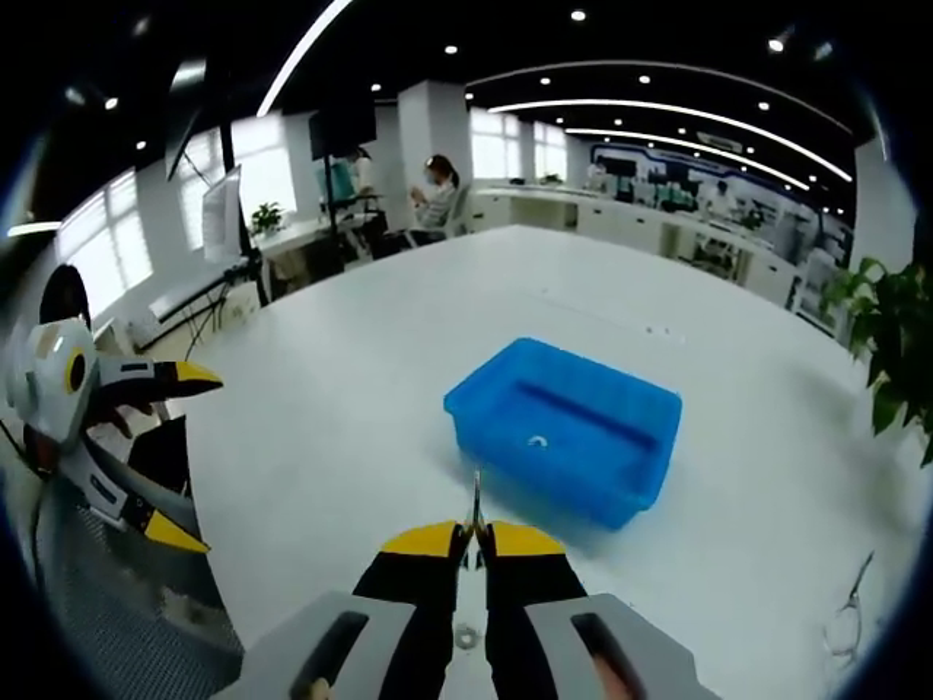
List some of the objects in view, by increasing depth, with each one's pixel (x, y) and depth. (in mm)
blue plastic bin: [589, 436], 250 mm
computer monitor: [343, 188], 1401 mm
white desk: [299, 234], 1749 mm
green leafy plant: [267, 218], 2165 mm
white desk: [553, 203], 3135 mm
computer monitor: [677, 171], 3330 mm
computer monitor: [614, 166], 3955 mm

